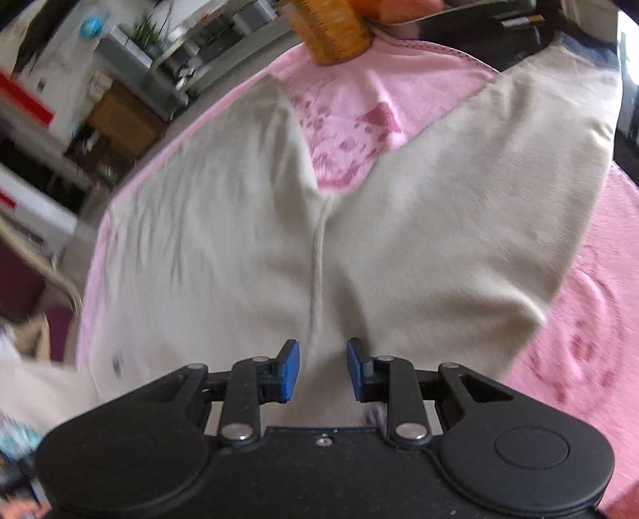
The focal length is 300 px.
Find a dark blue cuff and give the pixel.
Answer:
[595,50]

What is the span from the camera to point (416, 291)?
0.16 metres

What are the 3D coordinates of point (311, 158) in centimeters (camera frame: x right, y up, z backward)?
(-1.3, 10.4, -25.0)

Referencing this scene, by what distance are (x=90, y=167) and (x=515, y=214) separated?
2.79m

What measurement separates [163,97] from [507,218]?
95.12 inches

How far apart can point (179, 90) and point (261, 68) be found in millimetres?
709

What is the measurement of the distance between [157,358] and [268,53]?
82.74 inches

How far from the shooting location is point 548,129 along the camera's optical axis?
0.15m

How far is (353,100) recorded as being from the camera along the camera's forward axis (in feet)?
0.86

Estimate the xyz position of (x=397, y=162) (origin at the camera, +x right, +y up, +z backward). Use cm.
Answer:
(5.3, 8.3, -20.3)

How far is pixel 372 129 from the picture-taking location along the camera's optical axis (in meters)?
0.23

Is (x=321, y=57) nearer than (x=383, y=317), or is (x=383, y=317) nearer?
(x=383, y=317)

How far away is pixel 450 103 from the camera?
204 mm

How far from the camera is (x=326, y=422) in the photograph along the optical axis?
0.15 meters

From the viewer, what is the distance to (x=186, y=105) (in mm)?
1831

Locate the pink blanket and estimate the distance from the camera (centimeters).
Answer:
(579, 319), 11.1 centimeters

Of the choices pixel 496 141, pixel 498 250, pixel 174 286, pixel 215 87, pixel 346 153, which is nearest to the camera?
pixel 498 250

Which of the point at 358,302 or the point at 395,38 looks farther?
the point at 395,38

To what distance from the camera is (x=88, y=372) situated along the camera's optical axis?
0.33m
